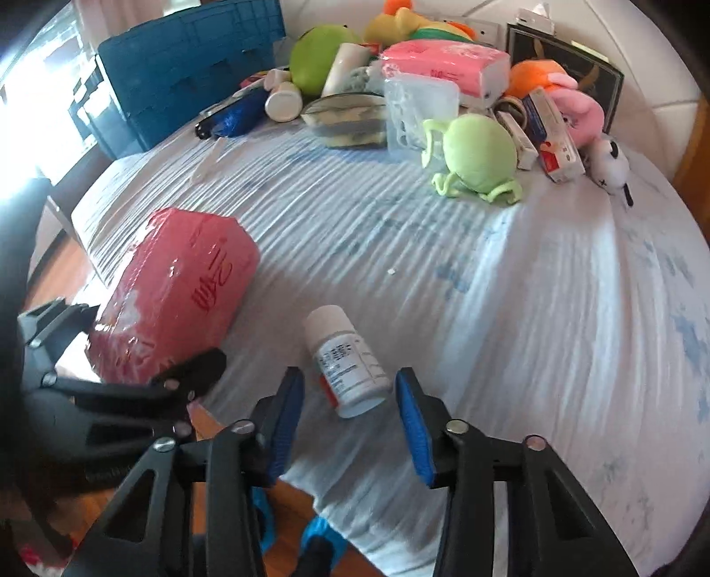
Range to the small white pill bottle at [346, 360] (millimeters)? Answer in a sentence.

The camera's distance to the small white pill bottle at [346, 360] comes out to 108 millimetres.

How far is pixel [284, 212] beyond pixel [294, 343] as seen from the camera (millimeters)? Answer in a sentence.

How much farther pixel [284, 212] is than pixel [294, 343] from the camera: 59 millimetres.

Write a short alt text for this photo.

A robotic gripper reaches for a small white bottle on a cloth-covered surface, with toys and packages behind it.

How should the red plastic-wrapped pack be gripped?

Gently, around its sides

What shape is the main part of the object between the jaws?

Cylindrical

